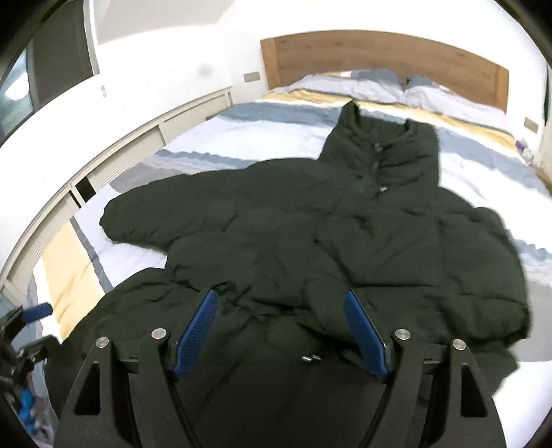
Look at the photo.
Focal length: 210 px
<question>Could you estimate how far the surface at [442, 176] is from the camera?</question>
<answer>14.7 inches.</answer>
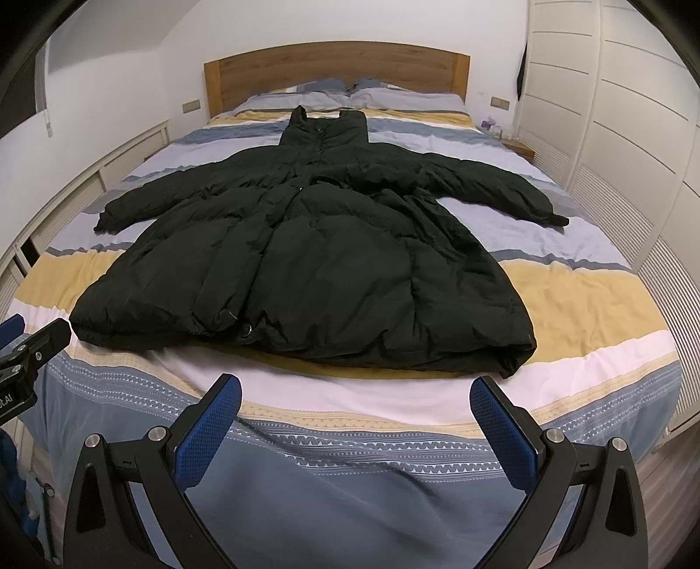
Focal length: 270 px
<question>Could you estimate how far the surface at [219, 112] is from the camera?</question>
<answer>55.7 inches.</answer>
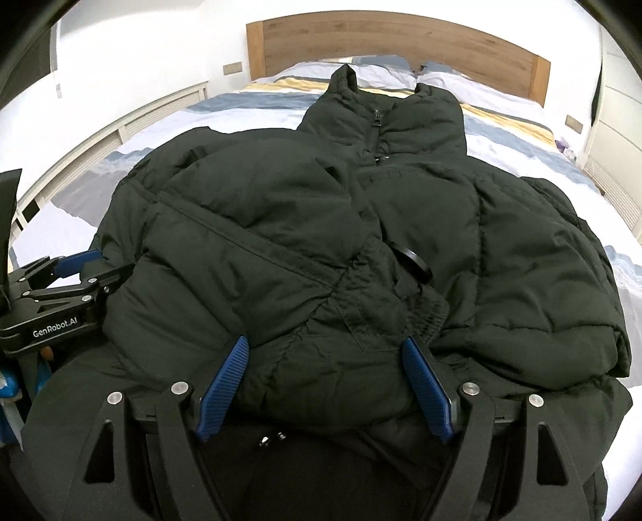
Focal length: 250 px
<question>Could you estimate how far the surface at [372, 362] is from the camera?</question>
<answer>3.8 inches.</answer>
